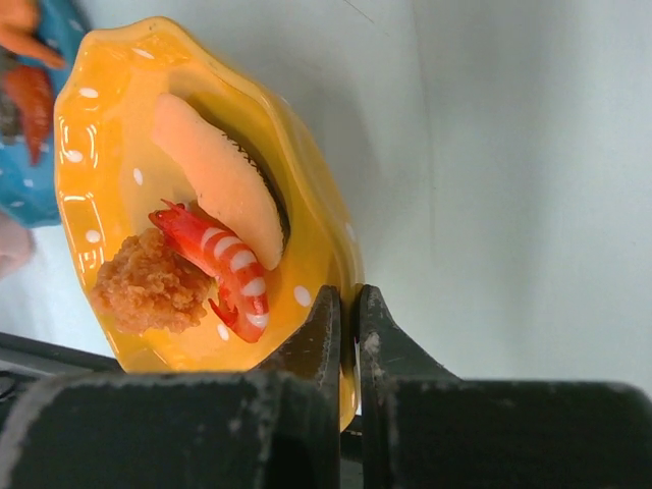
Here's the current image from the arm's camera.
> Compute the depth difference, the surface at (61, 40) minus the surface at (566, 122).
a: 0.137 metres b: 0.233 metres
a
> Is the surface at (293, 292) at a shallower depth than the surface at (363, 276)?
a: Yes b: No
b
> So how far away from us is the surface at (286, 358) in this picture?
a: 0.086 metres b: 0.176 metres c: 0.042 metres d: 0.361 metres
a
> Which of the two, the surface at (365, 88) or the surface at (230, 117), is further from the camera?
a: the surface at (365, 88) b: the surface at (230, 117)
a
